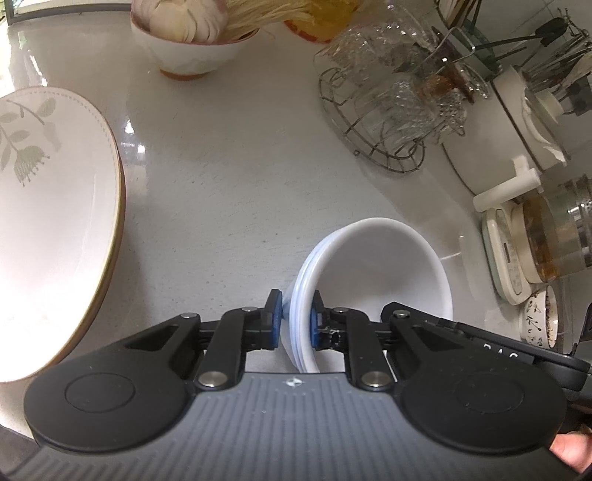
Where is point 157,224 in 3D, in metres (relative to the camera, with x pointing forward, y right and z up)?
(0.174, -0.095, 0.005)

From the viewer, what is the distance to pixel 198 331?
90 millimetres

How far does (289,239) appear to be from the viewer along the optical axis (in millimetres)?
216

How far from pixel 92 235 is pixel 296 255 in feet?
0.479

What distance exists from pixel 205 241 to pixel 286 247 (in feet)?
0.204

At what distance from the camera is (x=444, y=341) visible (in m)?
0.077

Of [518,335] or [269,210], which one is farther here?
[518,335]

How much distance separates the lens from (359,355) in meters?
0.071

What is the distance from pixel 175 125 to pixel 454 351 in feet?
0.772

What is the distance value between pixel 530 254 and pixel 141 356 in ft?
1.612

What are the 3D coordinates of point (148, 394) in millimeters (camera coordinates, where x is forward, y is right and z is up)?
(49, -34, -37)

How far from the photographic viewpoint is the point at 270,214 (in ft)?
0.707

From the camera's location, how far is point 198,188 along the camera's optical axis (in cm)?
19.6

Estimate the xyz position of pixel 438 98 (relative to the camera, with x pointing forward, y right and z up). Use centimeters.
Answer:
(20.9, 13.1, 12.3)

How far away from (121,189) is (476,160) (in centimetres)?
42.8

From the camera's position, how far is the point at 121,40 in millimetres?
201

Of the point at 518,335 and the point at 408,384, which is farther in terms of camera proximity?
the point at 518,335

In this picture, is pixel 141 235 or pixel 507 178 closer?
pixel 141 235

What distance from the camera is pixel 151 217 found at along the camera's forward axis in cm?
17.4

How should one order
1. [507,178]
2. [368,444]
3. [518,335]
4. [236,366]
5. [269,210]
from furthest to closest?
[518,335], [507,178], [269,210], [236,366], [368,444]

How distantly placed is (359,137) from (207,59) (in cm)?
17.7

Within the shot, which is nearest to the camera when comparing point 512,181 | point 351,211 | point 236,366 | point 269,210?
point 236,366

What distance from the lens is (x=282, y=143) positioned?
24.4 cm
